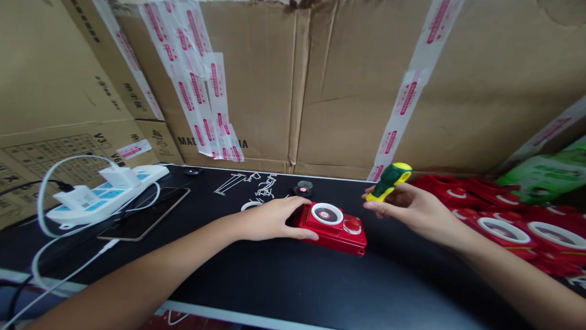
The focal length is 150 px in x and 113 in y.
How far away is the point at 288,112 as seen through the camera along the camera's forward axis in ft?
1.27

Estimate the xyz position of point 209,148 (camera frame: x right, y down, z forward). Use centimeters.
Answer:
(-26.8, -6.8, 46.4)

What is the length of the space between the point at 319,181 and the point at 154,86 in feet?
1.77

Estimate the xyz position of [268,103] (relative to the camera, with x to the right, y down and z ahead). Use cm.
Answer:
(-6.3, -20.2, 37.4)

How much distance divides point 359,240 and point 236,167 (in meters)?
0.43

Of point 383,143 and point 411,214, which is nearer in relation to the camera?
point 411,214

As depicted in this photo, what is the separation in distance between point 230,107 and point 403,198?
1.483 ft

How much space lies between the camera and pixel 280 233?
0.750 feet

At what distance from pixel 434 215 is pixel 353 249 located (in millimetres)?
137

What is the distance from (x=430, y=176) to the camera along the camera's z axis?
17.60 inches

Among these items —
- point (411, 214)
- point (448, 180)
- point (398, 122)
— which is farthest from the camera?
point (448, 180)

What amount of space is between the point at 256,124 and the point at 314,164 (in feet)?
0.78

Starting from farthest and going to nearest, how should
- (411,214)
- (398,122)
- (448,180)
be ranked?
(448,180) → (398,122) → (411,214)

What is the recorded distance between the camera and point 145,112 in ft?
1.27

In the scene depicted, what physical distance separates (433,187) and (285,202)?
0.43m

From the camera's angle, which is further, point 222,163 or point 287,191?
point 222,163

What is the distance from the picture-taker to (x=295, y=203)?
27.2 centimetres

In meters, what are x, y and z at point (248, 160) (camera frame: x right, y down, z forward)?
(-0.147, -0.021, 0.490)

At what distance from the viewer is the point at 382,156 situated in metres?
0.45

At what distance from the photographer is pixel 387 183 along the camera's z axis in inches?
8.84

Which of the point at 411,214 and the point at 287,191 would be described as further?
the point at 287,191

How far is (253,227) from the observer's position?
8.80 inches

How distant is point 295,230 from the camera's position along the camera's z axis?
23.8 centimetres
